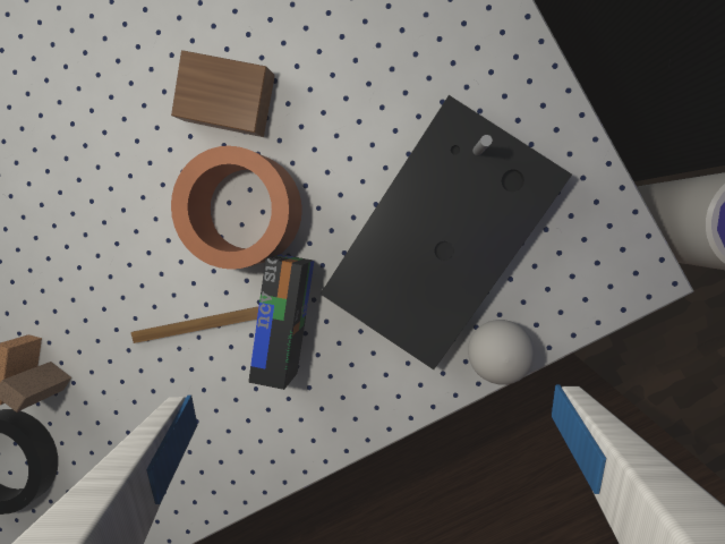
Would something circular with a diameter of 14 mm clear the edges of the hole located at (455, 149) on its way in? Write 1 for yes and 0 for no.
0
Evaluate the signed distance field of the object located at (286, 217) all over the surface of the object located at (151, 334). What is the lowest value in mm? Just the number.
41
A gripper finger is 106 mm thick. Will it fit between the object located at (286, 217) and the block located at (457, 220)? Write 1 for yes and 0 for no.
0
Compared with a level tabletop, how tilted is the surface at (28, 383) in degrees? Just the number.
90
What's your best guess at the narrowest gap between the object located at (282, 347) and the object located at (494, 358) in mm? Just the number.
154
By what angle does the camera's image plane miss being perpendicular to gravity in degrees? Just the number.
9
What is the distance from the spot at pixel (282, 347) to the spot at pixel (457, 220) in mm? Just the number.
190
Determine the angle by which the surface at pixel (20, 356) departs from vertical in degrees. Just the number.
0
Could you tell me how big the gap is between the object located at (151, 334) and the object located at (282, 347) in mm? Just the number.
5
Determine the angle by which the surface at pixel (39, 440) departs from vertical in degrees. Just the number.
1
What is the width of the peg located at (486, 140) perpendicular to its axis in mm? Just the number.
8
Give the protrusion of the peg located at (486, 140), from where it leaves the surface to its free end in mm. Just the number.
52
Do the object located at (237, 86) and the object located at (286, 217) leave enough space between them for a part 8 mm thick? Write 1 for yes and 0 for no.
1
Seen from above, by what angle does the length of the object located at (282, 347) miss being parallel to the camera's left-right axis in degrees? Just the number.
81
